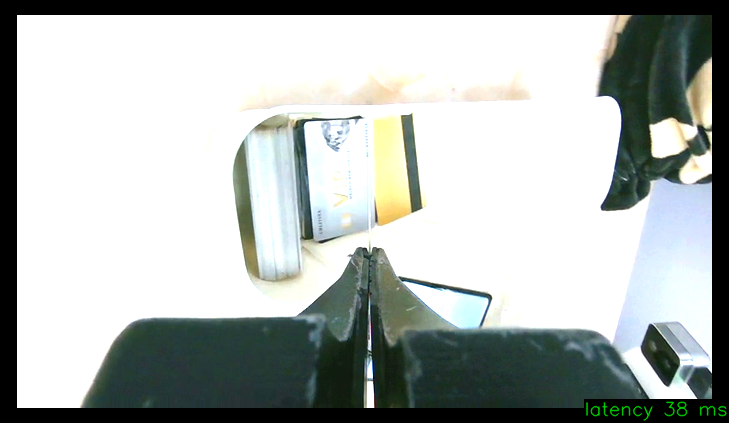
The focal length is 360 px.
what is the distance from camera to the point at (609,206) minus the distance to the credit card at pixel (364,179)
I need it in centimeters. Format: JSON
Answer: {"answer_cm": 19.6}
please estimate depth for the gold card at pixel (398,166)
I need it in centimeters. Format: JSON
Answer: {"answer_cm": 28.9}
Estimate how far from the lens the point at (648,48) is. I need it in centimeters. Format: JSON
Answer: {"answer_cm": 37.4}
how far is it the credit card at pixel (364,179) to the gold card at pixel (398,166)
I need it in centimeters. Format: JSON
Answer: {"answer_cm": 3.4}
